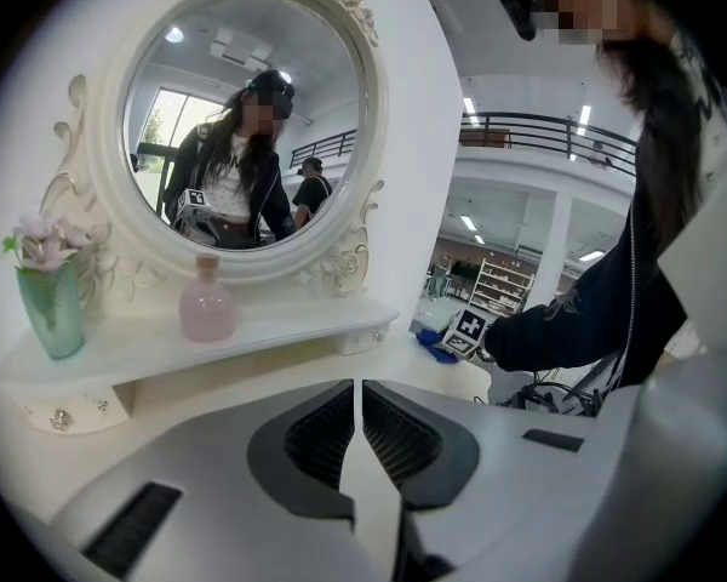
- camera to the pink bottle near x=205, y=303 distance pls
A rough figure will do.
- From where the picture was taken, the pink bottle near x=205, y=303 is about 19 centimeters away.
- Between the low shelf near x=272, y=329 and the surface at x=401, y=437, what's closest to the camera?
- Between the low shelf near x=272, y=329 and the surface at x=401, y=437, the one closer to the camera is the surface at x=401, y=437.
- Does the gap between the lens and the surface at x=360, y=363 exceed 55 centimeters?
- nope
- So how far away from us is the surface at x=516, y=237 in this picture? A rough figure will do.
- From the lens, the surface at x=516, y=237 is about 337 centimeters away.
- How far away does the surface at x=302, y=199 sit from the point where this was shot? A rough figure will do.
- Measured from the camera, the surface at x=302, y=199 is 34 centimeters away.
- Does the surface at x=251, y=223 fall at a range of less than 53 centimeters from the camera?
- yep
